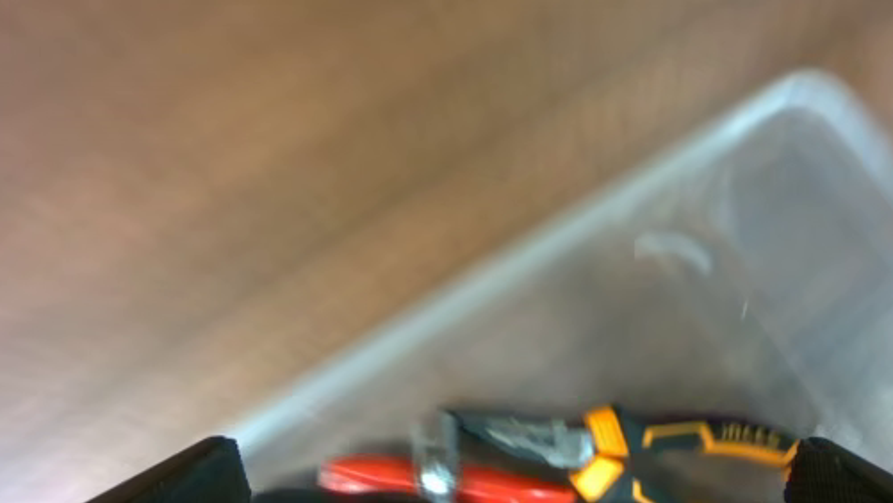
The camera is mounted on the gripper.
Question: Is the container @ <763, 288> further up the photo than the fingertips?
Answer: yes

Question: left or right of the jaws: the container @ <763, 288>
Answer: right

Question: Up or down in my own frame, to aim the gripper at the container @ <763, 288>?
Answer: down

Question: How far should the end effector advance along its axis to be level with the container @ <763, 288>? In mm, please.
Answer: 171 mm

